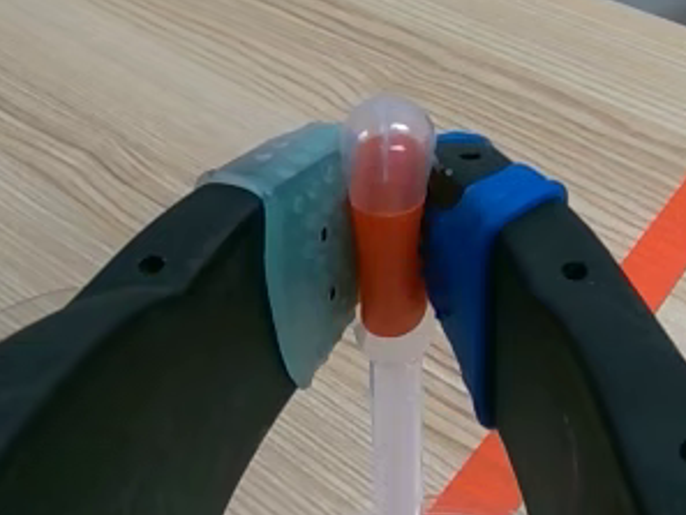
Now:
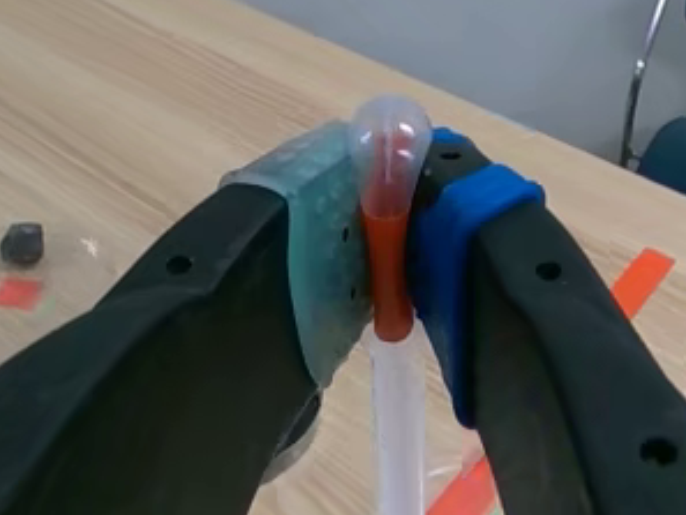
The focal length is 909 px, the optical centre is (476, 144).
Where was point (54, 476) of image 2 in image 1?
on the gripper
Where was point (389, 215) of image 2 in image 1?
moved
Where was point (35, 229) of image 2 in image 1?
out of view
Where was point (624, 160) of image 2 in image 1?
out of view
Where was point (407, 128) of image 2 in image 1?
moved
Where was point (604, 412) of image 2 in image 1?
on the gripper
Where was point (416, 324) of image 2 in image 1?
on the gripper
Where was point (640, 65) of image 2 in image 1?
out of view
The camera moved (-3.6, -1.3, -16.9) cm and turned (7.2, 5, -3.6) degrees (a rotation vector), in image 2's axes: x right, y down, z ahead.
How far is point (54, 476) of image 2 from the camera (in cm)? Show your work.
Same point in image 1: it moves with the camera, so can't triangulate
Depth: about 6.3 cm
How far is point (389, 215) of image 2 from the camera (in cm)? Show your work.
Same point in image 1: it moved, so can't triangulate
Depth: about 10.9 cm
